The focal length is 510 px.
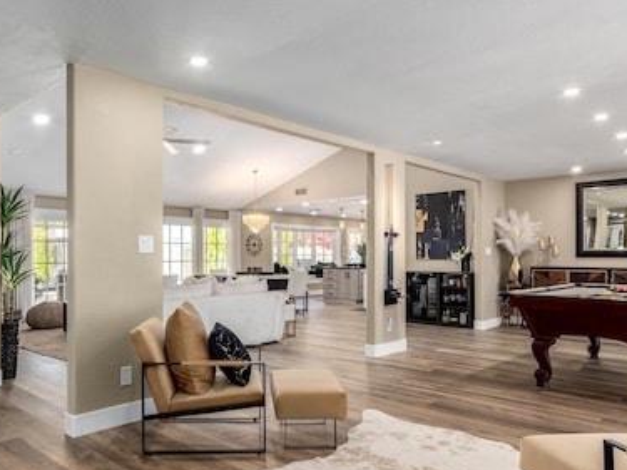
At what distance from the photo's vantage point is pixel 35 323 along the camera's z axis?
754cm

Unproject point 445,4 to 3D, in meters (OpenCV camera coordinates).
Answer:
(0.68, -1.22, 2.84)

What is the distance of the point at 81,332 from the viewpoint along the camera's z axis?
129 inches

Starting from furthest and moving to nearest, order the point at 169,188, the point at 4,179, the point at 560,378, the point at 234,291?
the point at 169,188, the point at 4,179, the point at 234,291, the point at 560,378

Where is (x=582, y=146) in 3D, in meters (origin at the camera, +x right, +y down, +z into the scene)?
(3.22, -1.07, 6.73)

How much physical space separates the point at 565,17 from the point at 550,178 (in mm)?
6695

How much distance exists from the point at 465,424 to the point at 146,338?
7.85 ft

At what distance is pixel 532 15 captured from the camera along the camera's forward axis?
3.05m

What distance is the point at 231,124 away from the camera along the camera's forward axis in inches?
337

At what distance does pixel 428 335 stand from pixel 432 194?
273 cm

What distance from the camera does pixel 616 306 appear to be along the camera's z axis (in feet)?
15.6

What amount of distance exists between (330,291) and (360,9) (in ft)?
35.4

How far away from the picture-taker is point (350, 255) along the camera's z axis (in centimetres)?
1639

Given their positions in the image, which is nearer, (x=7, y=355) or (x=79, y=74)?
(x=79, y=74)

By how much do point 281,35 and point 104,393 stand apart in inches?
106

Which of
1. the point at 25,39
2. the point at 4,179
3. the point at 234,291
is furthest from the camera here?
the point at 4,179

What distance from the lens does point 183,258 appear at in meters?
11.8

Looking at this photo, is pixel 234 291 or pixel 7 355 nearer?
pixel 7 355

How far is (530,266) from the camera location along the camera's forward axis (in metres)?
9.30

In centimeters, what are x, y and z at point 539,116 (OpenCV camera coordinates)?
(212, -113, 525)

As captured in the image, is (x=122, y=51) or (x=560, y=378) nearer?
(x=122, y=51)

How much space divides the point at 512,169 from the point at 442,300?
2.42 metres

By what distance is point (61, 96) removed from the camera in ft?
18.5
